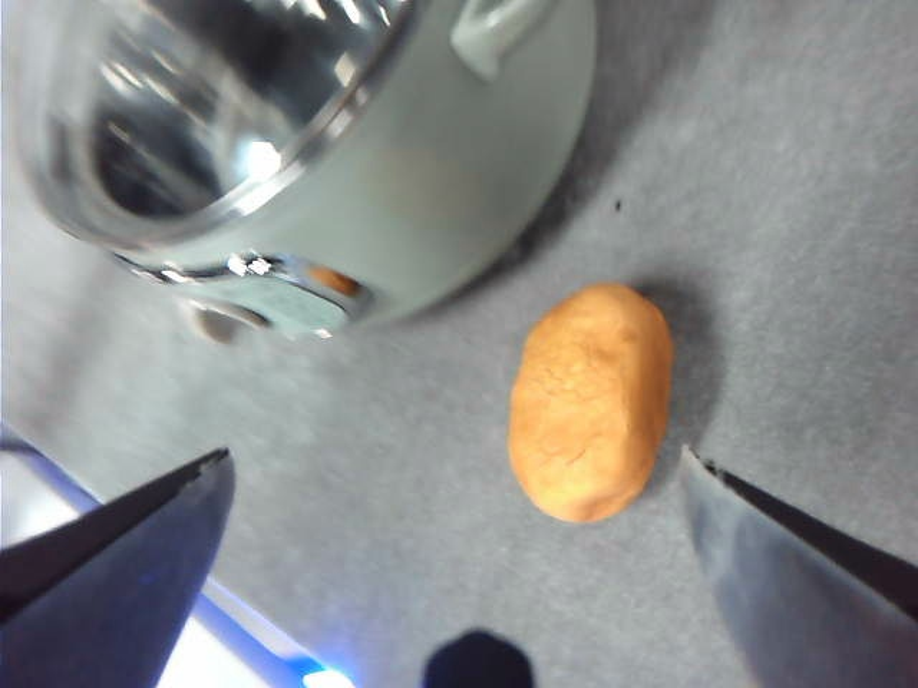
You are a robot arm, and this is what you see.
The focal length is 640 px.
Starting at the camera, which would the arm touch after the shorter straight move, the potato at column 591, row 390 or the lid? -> The potato.
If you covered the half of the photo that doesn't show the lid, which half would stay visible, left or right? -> Left.
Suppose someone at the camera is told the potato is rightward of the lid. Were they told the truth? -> Yes.
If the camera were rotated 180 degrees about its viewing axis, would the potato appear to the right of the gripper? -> No.
